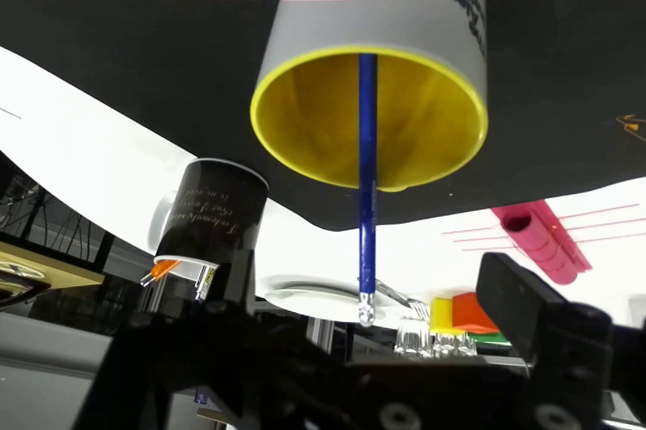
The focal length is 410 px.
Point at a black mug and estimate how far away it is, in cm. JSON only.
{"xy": [217, 209], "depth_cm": 36.1}
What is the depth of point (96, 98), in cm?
33.0
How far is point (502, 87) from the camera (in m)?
0.241
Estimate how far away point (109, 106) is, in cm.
33.8
